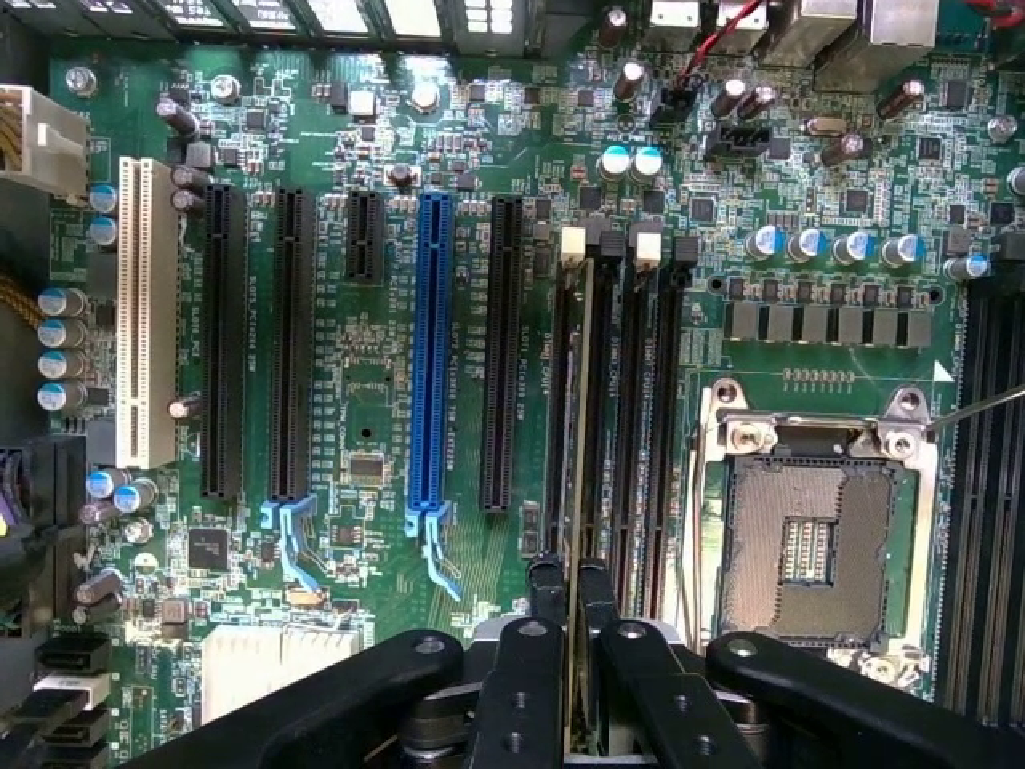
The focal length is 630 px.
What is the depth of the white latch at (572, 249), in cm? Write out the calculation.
Physical size ≈ 1.1 cm
Edge pixels: (572, 226), (572, 268)
Size in the image = 268 - 226 = 42 px
Distance from the camera = focal length * physical size / size in the image = 630 * 1.1 / 42 = 16.5 cm
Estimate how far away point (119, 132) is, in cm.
18.4
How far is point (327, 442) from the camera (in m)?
0.19
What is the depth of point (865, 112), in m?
0.19
